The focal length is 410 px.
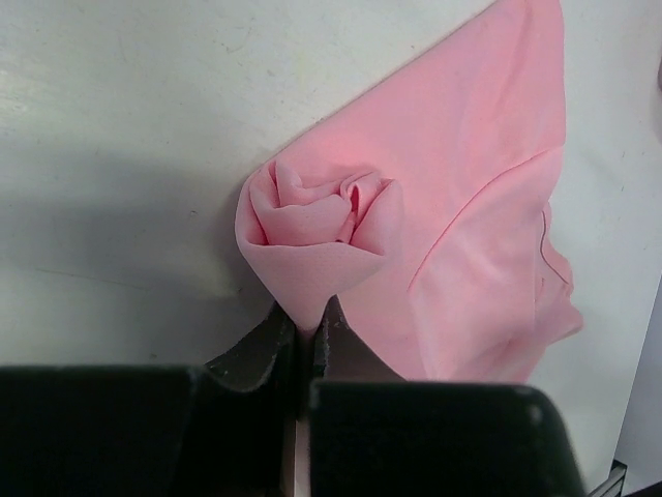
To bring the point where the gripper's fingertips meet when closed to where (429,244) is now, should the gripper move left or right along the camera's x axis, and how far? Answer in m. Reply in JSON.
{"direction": "right", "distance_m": 0.056}

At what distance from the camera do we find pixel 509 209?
0.780 ft

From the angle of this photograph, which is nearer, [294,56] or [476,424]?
[476,424]

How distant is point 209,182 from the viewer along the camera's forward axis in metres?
0.134

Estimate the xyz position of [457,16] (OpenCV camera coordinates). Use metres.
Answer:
(0.063, -0.116, 0.197)

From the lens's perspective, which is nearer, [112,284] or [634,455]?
[112,284]

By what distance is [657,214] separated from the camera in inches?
19.75

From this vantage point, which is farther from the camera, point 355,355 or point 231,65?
point 231,65

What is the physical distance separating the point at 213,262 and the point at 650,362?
2.451ft

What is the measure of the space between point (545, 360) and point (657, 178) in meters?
0.294

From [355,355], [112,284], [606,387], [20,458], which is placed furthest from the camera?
[606,387]

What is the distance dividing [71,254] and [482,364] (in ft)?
0.772

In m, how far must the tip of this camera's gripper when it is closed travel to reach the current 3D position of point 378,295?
0.044

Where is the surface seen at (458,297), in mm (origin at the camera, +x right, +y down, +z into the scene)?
(72, 26, 225)

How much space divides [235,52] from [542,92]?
0.199 meters

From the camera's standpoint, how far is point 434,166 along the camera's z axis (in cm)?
19.4

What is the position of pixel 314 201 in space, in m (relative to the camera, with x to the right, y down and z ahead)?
(-0.005, -0.018, 0.145)

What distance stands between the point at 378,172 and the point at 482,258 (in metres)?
0.099

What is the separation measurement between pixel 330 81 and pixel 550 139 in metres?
0.175

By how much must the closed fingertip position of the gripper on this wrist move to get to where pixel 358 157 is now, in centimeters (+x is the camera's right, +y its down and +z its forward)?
(1.8, -5.6, 1.7)

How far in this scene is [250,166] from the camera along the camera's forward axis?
14.2cm

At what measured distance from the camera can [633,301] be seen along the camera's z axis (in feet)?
1.653

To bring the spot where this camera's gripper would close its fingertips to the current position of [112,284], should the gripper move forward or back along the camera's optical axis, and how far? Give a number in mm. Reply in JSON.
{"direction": "back", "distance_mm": 29}

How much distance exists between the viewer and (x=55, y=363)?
0.376 ft

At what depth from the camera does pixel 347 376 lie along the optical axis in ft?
0.242

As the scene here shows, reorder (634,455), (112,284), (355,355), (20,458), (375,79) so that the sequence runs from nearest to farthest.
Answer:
(20,458) < (355,355) < (112,284) < (375,79) < (634,455)

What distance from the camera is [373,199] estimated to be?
0.528 feet
